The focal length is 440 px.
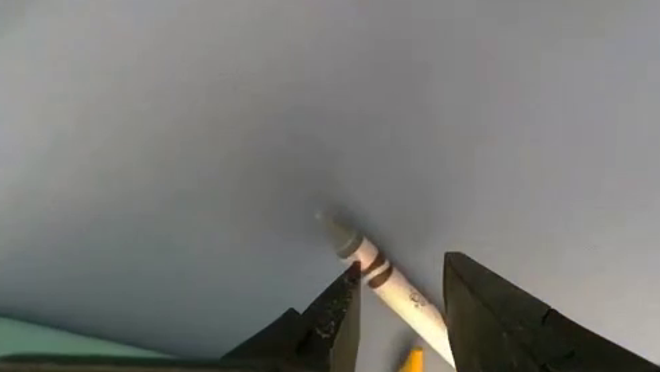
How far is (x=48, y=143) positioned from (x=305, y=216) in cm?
6.2

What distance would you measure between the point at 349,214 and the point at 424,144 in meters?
0.025

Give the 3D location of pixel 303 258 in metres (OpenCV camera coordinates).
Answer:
(-0.007, 0.019, 0.114)

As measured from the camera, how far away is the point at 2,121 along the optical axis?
102 mm

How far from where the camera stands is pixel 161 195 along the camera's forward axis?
108 millimetres

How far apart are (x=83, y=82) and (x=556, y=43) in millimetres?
105

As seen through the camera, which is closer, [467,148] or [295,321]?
[295,321]

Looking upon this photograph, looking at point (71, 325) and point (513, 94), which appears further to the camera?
point (71, 325)

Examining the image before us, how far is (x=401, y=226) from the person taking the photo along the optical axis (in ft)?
0.362

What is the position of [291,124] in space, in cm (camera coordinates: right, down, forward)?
(-0.9, -1.4, 10.1)

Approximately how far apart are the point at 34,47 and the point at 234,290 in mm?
72

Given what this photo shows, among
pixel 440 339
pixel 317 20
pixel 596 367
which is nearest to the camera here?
pixel 596 367

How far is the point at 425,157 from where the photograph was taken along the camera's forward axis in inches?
4.08

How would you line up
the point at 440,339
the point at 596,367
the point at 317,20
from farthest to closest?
the point at 440,339, the point at 317,20, the point at 596,367

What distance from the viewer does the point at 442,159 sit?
0.104 m

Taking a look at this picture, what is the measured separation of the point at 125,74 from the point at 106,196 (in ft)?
0.100

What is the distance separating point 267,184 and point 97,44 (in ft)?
0.154

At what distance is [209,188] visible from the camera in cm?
10.7

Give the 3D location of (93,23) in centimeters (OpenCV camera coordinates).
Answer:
(-5.0, -3.4, 9.4)

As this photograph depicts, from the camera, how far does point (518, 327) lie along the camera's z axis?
2.60 inches

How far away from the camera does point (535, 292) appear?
117mm

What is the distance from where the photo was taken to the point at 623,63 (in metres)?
0.095
